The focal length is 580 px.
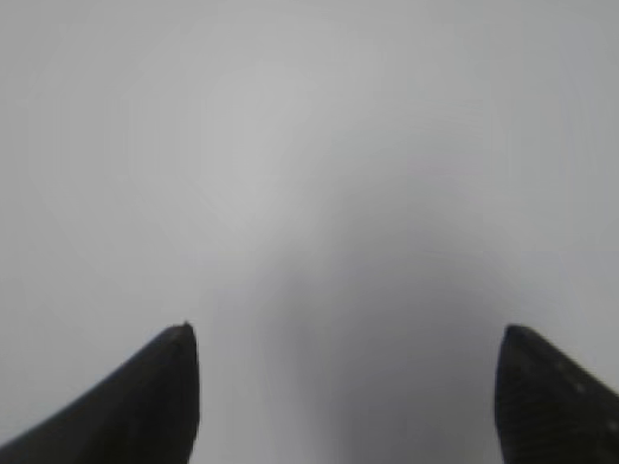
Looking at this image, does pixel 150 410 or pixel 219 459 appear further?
pixel 219 459

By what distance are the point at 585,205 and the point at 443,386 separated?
10.0cm

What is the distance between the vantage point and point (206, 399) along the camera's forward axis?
26.0cm

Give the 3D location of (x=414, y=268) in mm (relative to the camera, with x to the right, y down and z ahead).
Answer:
(46, 16, 254)

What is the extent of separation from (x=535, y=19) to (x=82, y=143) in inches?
8.00

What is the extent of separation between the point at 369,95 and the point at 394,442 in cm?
15.2

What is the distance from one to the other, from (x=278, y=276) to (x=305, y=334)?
28 millimetres

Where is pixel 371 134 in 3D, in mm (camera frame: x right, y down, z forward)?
(27, -43, 251)

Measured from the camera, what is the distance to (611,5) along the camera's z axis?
0.804 feet

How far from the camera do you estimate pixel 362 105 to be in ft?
0.824

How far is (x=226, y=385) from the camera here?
26.0 cm

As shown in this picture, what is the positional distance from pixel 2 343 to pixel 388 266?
0.561ft

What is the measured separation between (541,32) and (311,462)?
8.34 inches

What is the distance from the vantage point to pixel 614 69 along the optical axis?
0.808 feet

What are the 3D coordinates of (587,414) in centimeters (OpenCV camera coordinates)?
(4.0, 2.6, 8.3)

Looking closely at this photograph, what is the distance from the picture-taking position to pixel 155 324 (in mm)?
259

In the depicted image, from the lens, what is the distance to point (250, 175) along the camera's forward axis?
0.835 ft

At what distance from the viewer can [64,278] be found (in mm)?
260

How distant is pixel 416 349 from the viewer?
0.838 feet

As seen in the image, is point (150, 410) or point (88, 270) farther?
point (88, 270)

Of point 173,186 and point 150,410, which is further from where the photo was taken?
point 173,186
